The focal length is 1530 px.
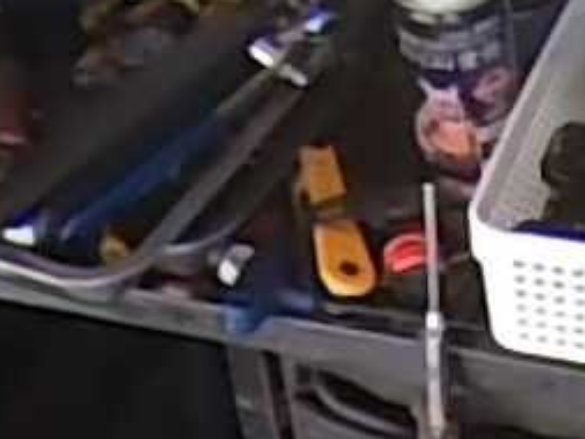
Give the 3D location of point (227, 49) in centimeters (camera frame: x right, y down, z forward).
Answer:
(-3.7, -9.9, 89.7)

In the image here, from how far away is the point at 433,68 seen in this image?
839mm

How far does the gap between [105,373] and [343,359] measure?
608 mm

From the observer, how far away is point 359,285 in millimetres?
832

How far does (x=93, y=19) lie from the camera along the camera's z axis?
0.95 meters

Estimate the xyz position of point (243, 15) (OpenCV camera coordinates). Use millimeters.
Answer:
(-29, -122, 920)

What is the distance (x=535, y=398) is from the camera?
81.7 centimetres

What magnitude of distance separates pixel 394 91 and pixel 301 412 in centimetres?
21.0

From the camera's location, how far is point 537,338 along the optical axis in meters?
0.77

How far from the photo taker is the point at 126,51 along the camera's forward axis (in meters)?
0.93

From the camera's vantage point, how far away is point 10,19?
3.032ft

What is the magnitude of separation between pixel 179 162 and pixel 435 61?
0.15m

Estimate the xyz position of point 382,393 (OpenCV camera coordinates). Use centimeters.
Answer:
(5.1, 10.0, 87.1)

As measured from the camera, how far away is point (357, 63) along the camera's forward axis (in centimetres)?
95.4

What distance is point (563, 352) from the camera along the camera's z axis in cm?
76.8
